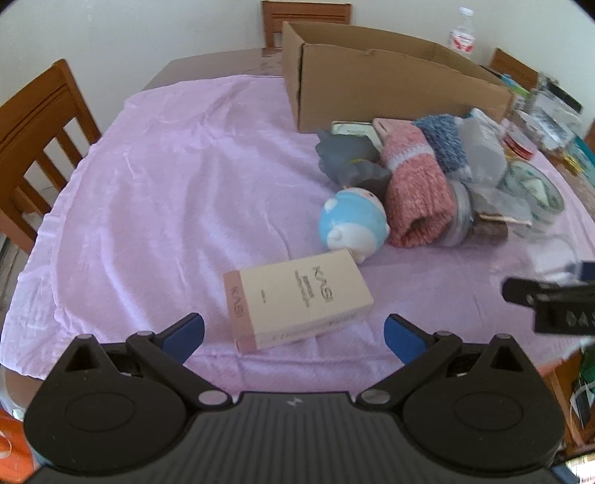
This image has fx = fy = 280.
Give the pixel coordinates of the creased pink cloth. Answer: x=167, y=178
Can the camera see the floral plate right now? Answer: no
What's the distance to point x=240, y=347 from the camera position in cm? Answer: 13.5
